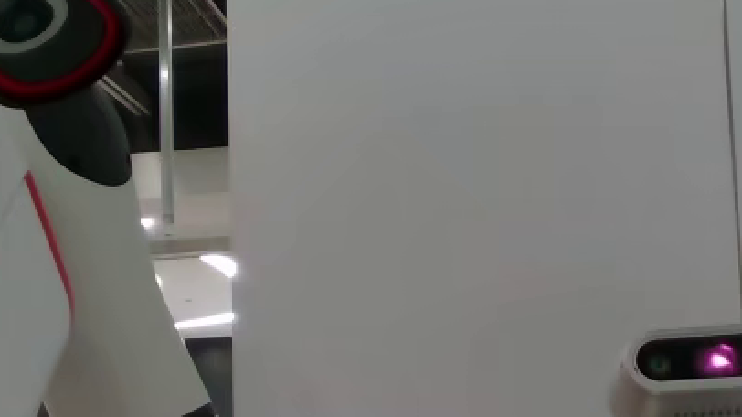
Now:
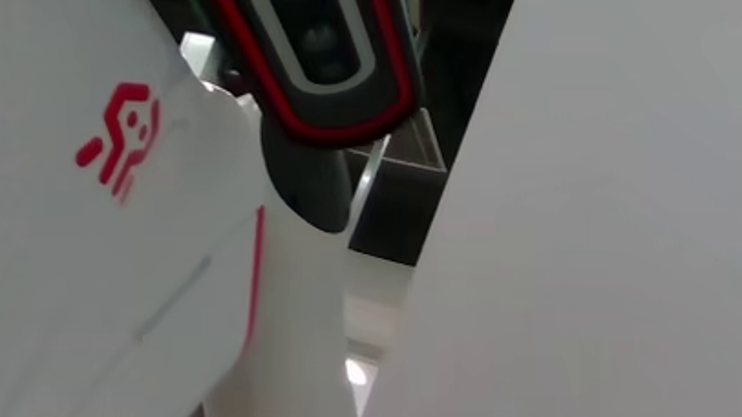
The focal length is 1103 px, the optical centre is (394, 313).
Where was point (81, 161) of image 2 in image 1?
out of view
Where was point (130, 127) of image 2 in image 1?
out of view
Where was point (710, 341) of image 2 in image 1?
[522, 128]
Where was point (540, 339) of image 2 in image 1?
[368, 184]
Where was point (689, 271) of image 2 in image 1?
[482, 68]
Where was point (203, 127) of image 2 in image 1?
out of view
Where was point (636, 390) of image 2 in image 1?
[472, 198]
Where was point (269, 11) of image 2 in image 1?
out of view
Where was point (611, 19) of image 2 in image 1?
out of view
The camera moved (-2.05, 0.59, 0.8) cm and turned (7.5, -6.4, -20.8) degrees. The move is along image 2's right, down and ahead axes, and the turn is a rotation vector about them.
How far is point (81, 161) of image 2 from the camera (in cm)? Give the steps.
Same point in image 1: out of view, so can't triangulate
Estimated depth ≈ 25.7 cm
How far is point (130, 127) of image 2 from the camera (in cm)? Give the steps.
Same point in image 1: out of view, so can't triangulate
Estimated depth ≈ 27.1 cm
